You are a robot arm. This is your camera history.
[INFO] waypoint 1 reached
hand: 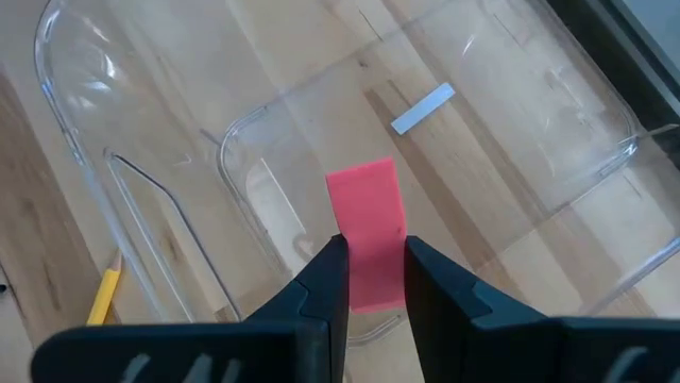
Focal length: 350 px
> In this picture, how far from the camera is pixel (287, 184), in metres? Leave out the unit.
0.205
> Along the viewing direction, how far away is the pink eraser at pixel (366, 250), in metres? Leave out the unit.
0.099
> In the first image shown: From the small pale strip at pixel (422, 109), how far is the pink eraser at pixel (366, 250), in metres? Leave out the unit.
0.141
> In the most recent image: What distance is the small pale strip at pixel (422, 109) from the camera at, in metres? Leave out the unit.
0.215
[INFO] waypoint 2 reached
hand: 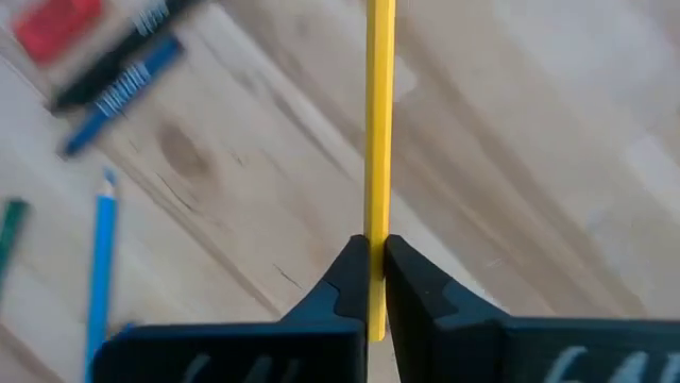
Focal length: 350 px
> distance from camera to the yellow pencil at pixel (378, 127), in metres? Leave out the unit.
0.095
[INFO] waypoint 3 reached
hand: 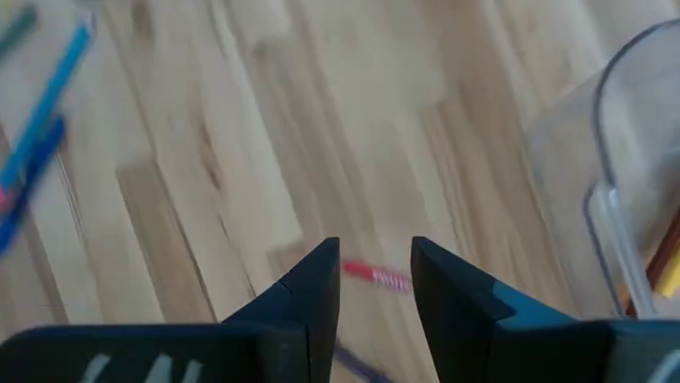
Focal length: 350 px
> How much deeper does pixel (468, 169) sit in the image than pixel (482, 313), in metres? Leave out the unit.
0.170
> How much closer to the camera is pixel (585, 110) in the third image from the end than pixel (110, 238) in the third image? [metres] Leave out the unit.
0.062
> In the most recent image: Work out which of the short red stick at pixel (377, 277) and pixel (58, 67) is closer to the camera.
short red stick at pixel (377, 277)
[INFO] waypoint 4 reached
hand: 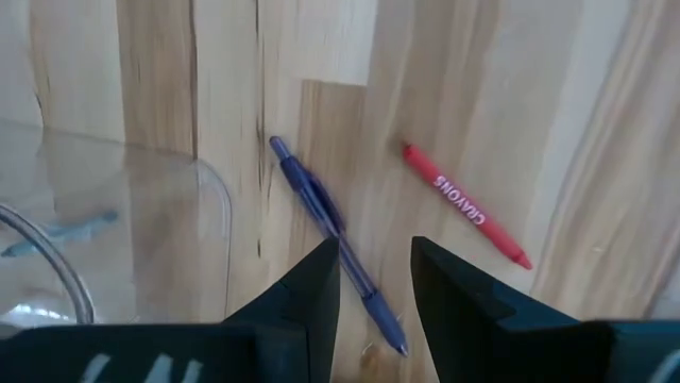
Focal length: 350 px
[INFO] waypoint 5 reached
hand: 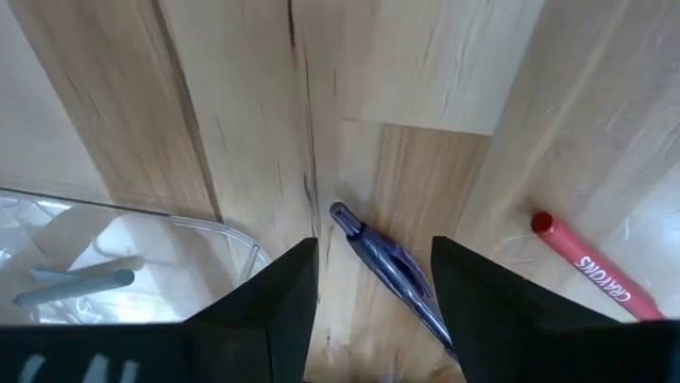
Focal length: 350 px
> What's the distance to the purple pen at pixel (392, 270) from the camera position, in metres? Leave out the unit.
0.130
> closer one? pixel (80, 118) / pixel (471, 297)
pixel (471, 297)
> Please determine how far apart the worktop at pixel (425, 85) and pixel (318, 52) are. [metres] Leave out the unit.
0.030
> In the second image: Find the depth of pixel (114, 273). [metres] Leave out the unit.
0.192
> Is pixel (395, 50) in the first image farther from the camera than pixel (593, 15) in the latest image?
yep
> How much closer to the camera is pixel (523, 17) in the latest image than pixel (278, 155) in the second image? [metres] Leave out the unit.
0.096
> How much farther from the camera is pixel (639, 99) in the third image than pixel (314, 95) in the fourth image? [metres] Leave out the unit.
0.039
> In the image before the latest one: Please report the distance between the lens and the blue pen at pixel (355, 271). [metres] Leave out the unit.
0.194
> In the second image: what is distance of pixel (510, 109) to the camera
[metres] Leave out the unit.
0.163
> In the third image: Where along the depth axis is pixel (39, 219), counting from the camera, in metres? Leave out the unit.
0.290
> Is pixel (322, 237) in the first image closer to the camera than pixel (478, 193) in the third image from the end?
yep
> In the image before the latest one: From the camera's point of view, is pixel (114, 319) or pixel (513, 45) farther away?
pixel (114, 319)
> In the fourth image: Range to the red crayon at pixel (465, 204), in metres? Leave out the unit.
0.172
